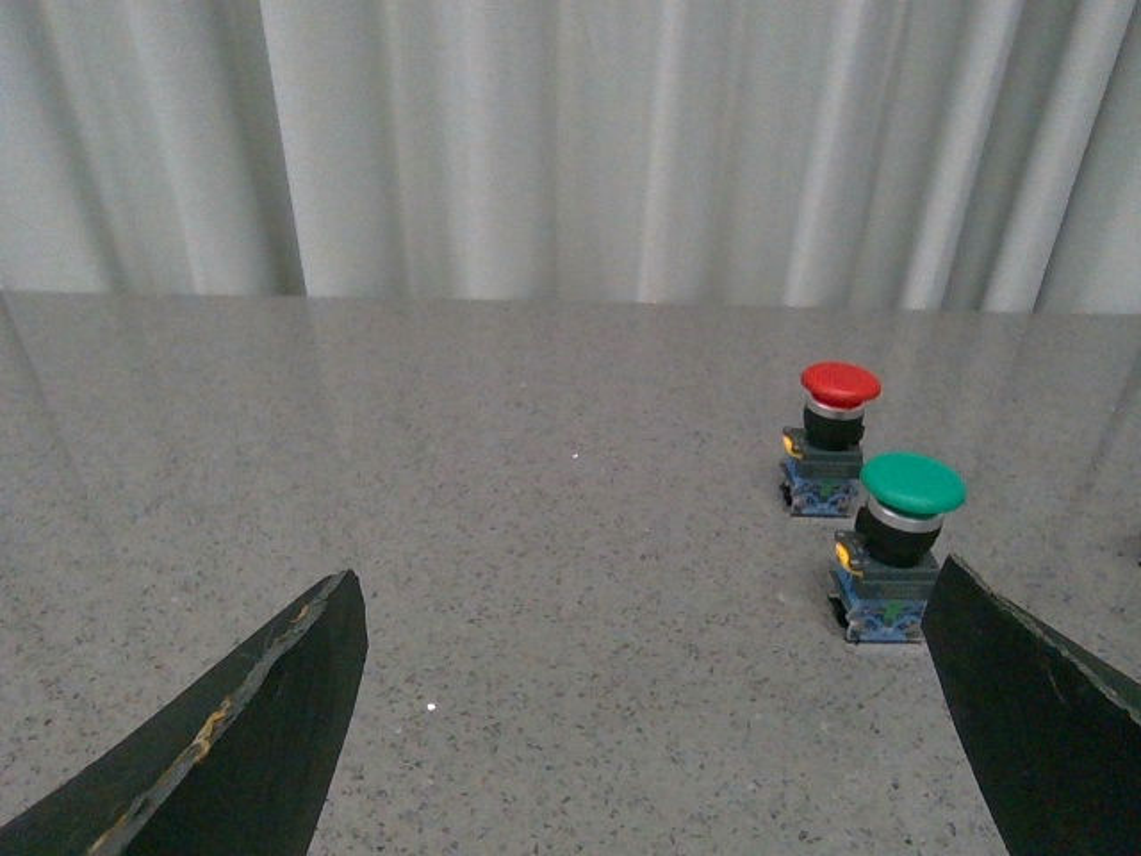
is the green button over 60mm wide No
